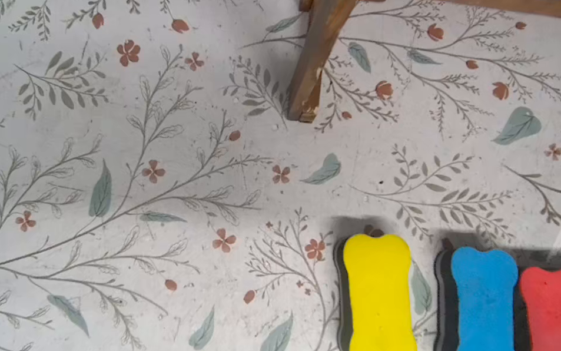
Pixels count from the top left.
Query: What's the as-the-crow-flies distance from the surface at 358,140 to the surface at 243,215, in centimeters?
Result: ~8.9 centimeters
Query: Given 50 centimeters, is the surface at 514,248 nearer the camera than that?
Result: yes
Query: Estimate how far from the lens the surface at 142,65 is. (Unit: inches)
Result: ~10.2 inches
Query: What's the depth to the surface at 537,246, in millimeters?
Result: ~278 millimeters
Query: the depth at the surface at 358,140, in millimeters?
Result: ~273 millimeters
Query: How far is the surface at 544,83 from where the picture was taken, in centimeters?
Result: ~29.9 centimeters
